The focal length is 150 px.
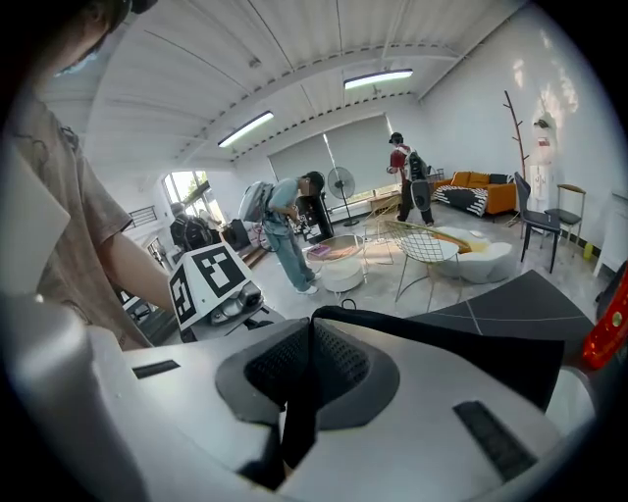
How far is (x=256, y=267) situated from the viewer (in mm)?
3146

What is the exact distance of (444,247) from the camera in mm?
801

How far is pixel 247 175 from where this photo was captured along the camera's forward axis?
13.384 ft

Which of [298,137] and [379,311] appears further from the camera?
[298,137]

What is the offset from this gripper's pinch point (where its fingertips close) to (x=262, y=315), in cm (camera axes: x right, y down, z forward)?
(-6.5, 4.2, 8.5)

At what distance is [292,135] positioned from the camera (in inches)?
135.37

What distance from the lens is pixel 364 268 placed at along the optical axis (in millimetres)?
1738

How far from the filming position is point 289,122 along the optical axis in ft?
9.787

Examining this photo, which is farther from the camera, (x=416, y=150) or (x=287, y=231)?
(x=416, y=150)

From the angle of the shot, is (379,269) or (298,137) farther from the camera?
(298,137)

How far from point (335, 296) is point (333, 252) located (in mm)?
463

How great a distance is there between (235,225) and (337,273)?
387.1 centimetres

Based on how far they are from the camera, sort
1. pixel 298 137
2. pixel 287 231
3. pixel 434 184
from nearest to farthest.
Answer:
pixel 287 231, pixel 434 184, pixel 298 137

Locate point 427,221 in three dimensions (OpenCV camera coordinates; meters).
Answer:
(1.971, -0.460, 2.196)

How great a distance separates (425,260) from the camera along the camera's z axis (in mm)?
789

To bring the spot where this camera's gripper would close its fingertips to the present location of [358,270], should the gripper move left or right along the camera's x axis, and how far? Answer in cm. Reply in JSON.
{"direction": "right", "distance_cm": 44.1}

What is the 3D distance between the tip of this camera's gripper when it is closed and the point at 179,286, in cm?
13.8

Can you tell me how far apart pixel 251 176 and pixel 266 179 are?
518 millimetres

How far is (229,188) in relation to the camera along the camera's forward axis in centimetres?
433.1

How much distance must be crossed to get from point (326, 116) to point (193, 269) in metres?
4.560

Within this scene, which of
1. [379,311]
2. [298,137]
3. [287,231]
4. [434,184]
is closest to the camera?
[379,311]

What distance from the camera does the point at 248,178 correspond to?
13.531ft

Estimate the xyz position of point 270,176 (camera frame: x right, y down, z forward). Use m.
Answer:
(-1.279, -2.066, 4.008)

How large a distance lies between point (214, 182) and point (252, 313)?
19.148 feet

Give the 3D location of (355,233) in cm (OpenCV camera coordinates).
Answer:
(84.4, -27.7, 293.6)

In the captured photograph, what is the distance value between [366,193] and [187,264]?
4245 millimetres

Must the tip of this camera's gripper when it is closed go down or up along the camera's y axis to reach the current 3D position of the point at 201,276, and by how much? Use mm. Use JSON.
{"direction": "up", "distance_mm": 25}
